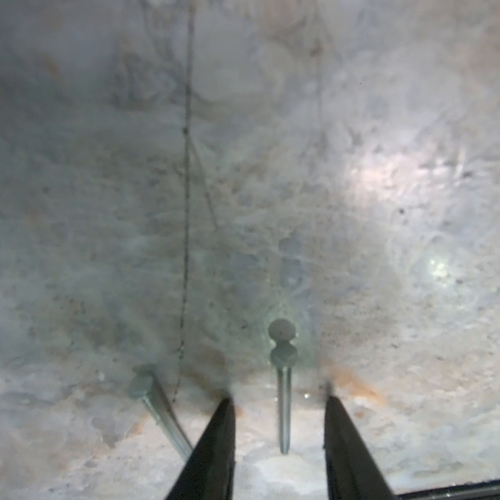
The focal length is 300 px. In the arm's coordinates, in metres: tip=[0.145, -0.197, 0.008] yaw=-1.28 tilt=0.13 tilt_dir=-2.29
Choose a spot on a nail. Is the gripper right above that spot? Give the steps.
Nail: at (284, 410)
Going straight down, the gripper lands at: (278, 406)
Offset right in the image ~ 0.002 m
Offset up in the image ~ -0.003 m
Image right, in the arm's axes = (cos(yaw), sin(yaw)) = (cos(-1.28), sin(-1.28)) = (0.287, -0.958)
Image up, in the arm's axes = (-sin(yaw), cos(yaw)) = (0.958, 0.287)
Move = offset right * image right + offset up * image up = 0.002 * (0.287, -0.958) + (-0.003) * (0.958, 0.287) = (-0.002, -0.003) m
Target = tip + move = (0.145, -0.197) + (-0.002, -0.003) = (0.143, -0.200) m
Length of the move = sqrt((-0.002)**2 + (-0.003)**2) = 0.004 m
Lined up (within 0.02 m)? 0.004 < 0.02, so yes
